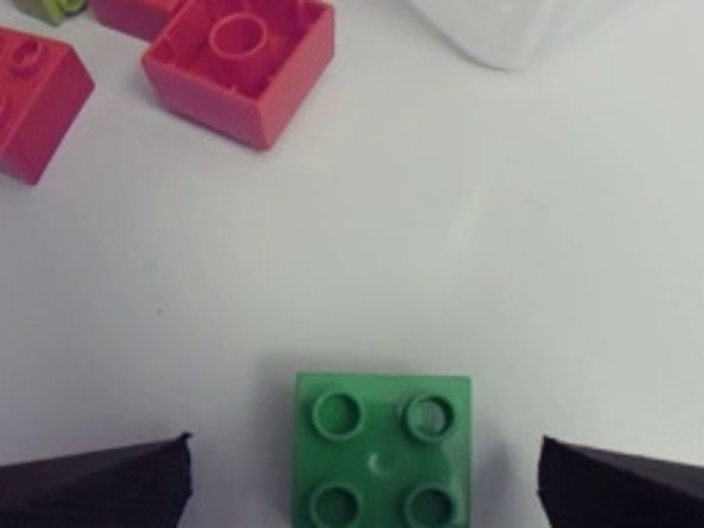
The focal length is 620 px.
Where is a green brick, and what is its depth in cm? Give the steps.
Position in the image: (381, 423)
Opposite edges: (294, 459), (468, 464)
Apparent size = sqrt((468 - 294)^2 + (464 - 459)^2) = 174 px
Real size ≈ 3.0 cm
Depth = focal length * real size / apparent size = 620 * 3.0 / 174 = 10.7 cm
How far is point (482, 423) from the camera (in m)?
0.127
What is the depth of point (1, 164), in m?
0.129
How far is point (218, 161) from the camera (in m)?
0.140
